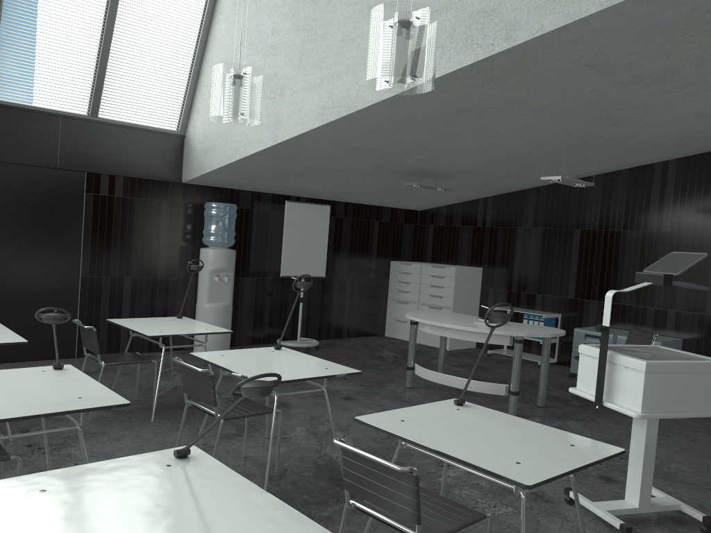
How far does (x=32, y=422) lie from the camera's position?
4398 millimetres

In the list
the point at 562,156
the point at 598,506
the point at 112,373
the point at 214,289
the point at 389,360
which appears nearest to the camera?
the point at 598,506

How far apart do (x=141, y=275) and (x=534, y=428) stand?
17.4 feet

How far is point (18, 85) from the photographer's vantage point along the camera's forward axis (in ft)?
19.7

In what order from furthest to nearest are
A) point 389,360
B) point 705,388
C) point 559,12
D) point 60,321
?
point 389,360, point 559,12, point 705,388, point 60,321

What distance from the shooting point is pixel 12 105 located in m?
5.98

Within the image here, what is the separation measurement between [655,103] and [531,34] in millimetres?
1866

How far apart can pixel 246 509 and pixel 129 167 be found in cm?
572

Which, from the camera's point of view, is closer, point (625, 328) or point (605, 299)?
point (605, 299)

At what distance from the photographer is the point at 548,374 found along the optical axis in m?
7.30

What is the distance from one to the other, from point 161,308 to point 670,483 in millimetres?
5388

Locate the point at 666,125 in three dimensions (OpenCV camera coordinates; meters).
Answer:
(2.82, -1.28, 5.59)

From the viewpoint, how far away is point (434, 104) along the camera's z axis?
479 centimetres

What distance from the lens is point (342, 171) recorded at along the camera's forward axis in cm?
689

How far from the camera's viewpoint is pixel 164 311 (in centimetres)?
715

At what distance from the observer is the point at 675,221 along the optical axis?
6.87 m

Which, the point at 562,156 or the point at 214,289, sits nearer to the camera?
the point at 562,156

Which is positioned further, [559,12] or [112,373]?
[112,373]

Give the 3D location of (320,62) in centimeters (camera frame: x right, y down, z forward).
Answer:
(-30, -175, 527)

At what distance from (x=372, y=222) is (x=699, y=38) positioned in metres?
5.74

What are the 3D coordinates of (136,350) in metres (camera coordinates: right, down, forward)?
(-2.48, 0.96, 6.98)

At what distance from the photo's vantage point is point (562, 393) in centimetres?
633

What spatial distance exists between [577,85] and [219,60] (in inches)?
152
